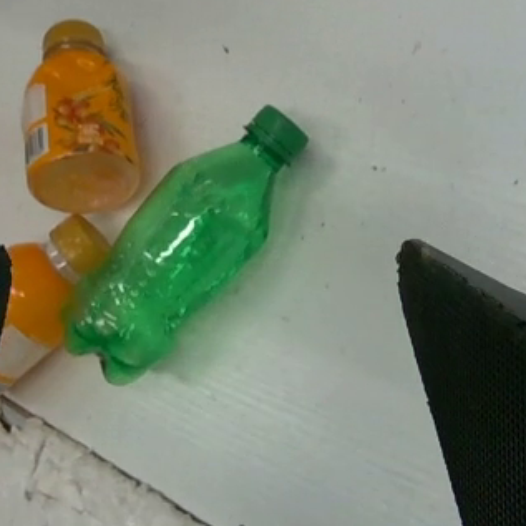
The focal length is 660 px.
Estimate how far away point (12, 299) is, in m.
0.347
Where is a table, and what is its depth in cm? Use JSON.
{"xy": [496, 9], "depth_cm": 32.8}
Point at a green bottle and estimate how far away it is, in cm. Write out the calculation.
Location: (181, 249)
Edges: (95, 354), (288, 120)
Apparent size = √((288 − 95)² + (354 − 120)²) = 303 px
Physical size ≈ 15.3 cm
Distance from the camera = focal length × physical size ÷ apparent size = 660 × 15.3 ÷ 303 = 33.3 cm
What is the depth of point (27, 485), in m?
0.369
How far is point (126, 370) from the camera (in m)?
0.330
